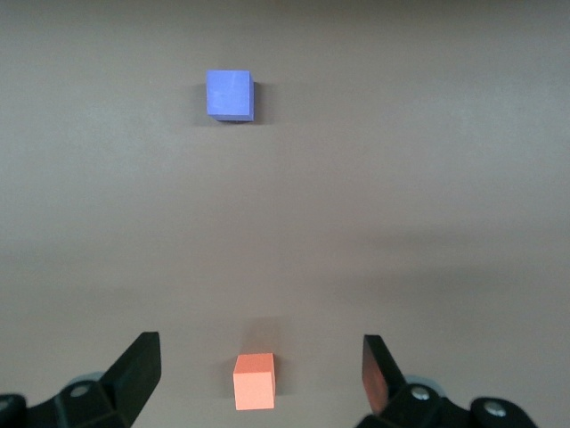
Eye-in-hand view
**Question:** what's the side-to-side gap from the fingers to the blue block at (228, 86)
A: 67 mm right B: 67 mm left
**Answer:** B

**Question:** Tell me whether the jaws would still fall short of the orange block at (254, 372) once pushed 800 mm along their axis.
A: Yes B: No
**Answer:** B

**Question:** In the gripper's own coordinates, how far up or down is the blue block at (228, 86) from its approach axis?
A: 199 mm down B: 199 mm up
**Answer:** B

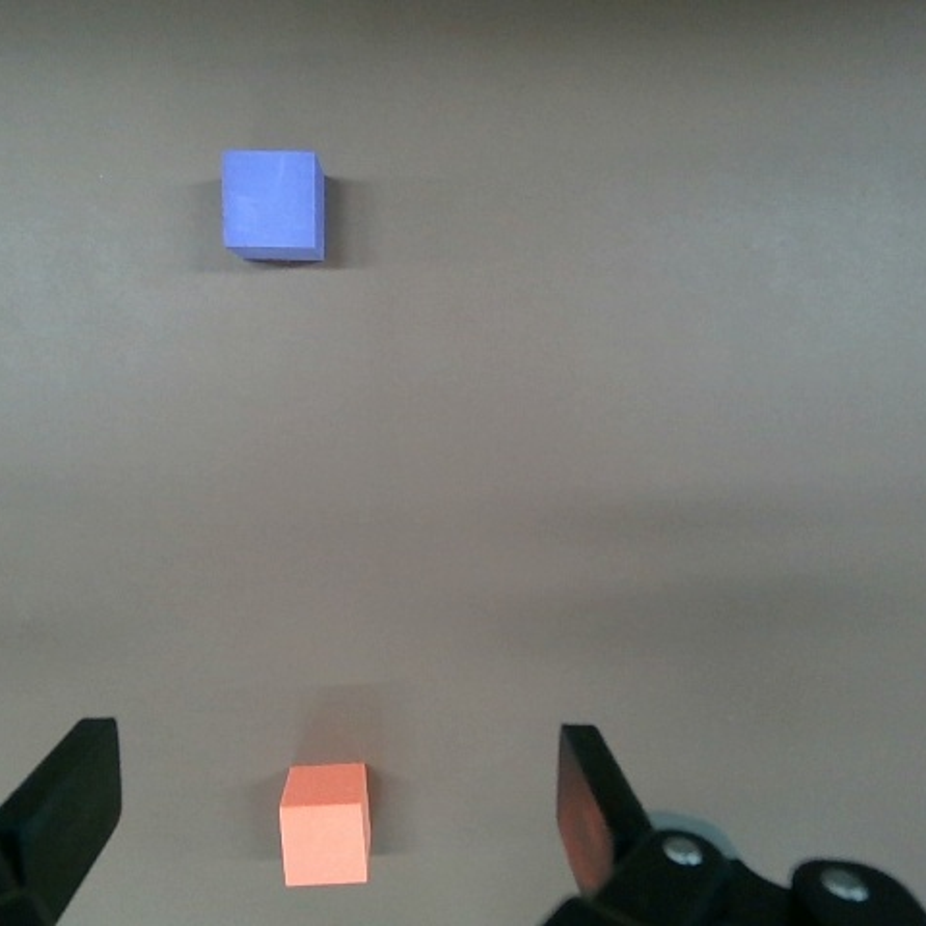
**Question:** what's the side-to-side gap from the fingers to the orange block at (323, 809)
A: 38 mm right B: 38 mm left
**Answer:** B

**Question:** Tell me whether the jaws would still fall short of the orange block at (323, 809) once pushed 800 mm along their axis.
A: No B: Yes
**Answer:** A

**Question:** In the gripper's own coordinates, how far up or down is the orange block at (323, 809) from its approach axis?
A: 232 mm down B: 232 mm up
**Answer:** A

